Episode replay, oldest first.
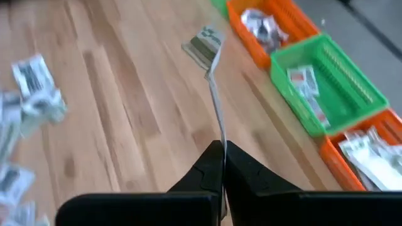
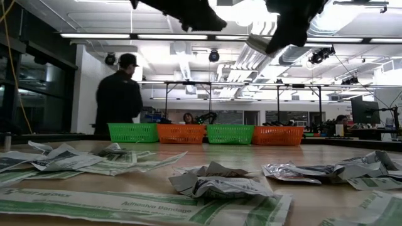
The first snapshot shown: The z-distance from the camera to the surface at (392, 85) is 131.7 centimeters.
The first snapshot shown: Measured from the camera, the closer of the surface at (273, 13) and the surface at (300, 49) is the surface at (300, 49).
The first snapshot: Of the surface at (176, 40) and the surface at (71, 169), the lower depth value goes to the surface at (71, 169).
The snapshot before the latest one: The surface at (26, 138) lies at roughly 33.8 centimeters from the camera.
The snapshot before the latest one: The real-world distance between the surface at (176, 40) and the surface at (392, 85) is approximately 156.6 centimeters.
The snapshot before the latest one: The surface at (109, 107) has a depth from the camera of 36.0 centimeters.
